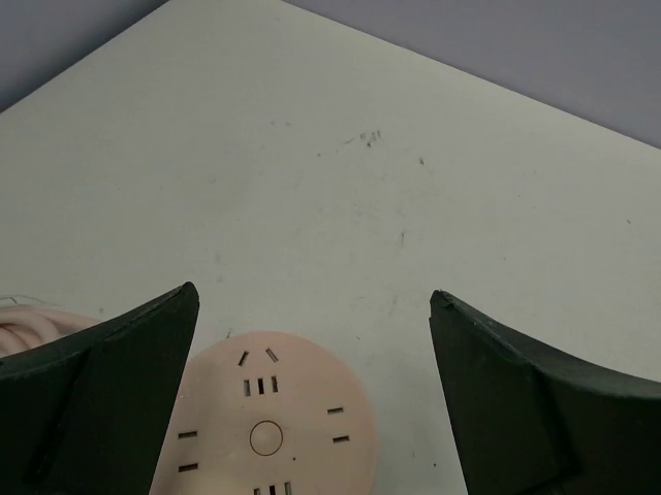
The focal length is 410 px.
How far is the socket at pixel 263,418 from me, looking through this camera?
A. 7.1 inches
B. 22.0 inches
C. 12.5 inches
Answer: A
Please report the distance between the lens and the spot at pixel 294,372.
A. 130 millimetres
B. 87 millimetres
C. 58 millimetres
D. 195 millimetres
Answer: D
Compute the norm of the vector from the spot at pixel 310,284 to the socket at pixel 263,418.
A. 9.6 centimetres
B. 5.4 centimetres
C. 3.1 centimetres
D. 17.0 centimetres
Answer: A
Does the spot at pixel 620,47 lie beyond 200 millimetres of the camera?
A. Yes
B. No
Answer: A
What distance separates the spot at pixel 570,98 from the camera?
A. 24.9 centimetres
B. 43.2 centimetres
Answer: B
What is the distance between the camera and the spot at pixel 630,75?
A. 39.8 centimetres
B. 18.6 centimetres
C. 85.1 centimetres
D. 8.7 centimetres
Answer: A
